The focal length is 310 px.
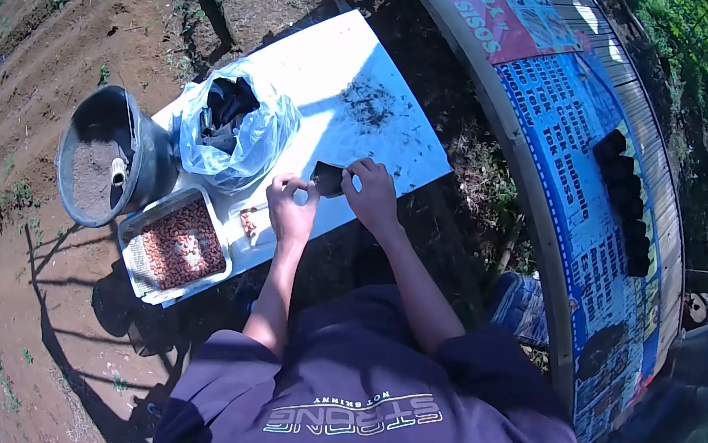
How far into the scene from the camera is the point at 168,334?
1.13 metres

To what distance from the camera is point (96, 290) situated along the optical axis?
1067 mm

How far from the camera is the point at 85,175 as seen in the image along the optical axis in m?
0.50

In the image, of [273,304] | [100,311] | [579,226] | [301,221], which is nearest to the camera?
[273,304]

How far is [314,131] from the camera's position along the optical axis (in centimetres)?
66.6

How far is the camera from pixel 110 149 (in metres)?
0.52

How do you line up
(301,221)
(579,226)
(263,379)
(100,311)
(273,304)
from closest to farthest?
(263,379) < (273,304) < (301,221) < (579,226) < (100,311)

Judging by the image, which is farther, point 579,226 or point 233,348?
point 579,226

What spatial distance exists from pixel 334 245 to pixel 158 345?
96.7 cm

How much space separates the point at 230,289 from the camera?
1313mm

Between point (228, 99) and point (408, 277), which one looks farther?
point (228, 99)

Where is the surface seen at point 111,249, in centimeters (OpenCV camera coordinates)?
(-113.5, 13.4, 109.5)

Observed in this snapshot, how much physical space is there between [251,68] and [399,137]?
1.314ft

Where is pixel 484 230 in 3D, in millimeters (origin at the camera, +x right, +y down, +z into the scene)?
(614, 41, 1344)

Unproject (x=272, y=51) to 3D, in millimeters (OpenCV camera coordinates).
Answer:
(-195, -423, 654)

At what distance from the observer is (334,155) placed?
2.181ft

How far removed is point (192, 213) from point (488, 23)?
0.90 meters

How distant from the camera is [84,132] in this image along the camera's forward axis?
483 millimetres

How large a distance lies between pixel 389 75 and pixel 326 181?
33.3 cm

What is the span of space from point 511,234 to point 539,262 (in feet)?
2.33

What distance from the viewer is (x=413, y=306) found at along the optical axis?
17.41 inches

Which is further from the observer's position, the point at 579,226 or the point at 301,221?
the point at 579,226

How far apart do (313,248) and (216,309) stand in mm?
541
